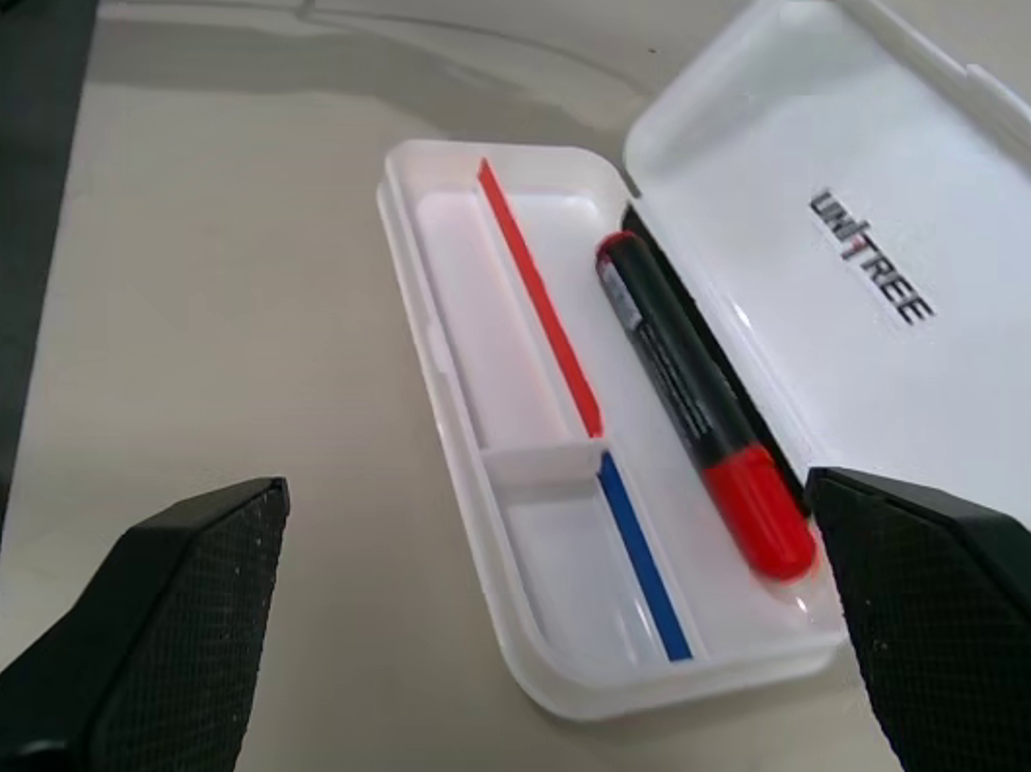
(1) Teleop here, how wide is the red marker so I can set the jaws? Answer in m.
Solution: About 0.019 m.
